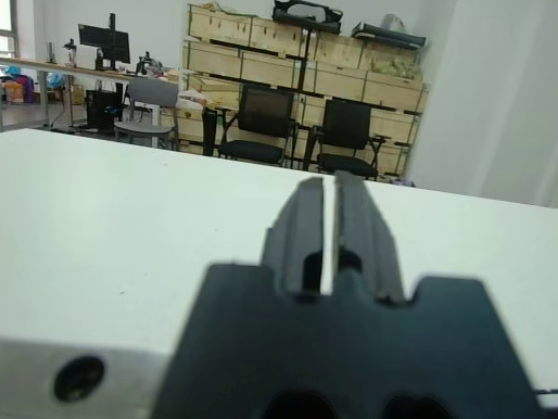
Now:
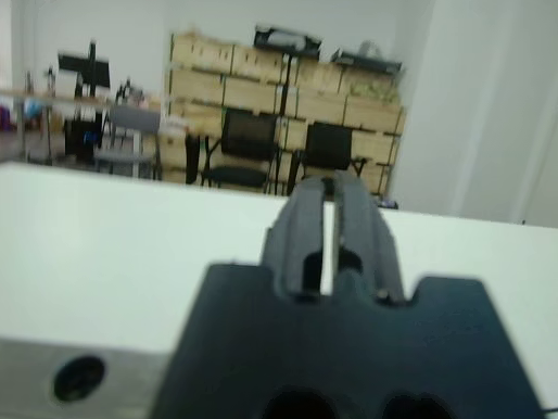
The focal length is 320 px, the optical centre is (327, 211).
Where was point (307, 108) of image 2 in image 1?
[326, 83]
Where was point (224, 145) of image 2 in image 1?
[240, 120]
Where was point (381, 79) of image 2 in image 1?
[404, 55]
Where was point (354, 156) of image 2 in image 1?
[372, 135]
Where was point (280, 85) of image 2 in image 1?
[299, 59]
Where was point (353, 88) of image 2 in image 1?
[374, 64]
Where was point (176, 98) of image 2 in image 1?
[194, 71]
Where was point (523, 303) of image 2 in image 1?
[542, 284]
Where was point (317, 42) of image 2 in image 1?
[338, 15]
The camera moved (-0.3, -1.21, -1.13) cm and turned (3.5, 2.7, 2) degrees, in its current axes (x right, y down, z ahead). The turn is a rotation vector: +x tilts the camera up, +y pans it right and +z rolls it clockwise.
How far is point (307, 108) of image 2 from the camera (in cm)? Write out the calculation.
In image 1: (326, 83)
Lens distortion: small
Corrected for the turn = (326, 83) rotated by (-3.5, -2.7, -2) degrees = (307, 105)
Shift in y = 105 - 108 = -3 px, too small to triangulate
Depth ≈ 299.6 cm
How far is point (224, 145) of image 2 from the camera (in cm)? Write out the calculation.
In image 1: (240, 120)
Lens distortion: small
Corrected for the turn = (240, 120) rotated by (-3.5, -2.7, -2) degrees = (222, 143)
Shift in x = 222 - 224 = -2 px, too small to triangulate
Depth ≈ 265.0 cm
